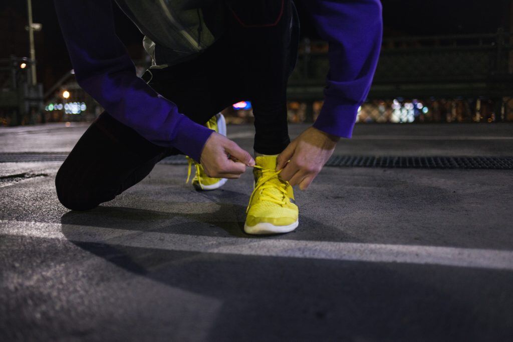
[request] The yellow shoe at x=270, y=201 closer than 2.6 meters to the lens? Answer yes or no.
[reply] yes
[request] Please compute the straight-line distance between the white shoe sole at x=269, y=228 and pixel x=330, y=94. (in m)
[reply] 0.28
[request] how far away is pixel x=330, y=94 from the camera in this shot
(in m)
[reply] 1.26
[request] So is the white shoe sole at x=269, y=228 further from the camera than 3 meters, would you say? Answer yes or no.
[reply] no
[request] What's the depth of pixel x=138, y=120 in this frame (m)?
[reply] 1.29
[request] How far is pixel x=151, y=150 from where the picture was taken (m)?
[reply] 1.46
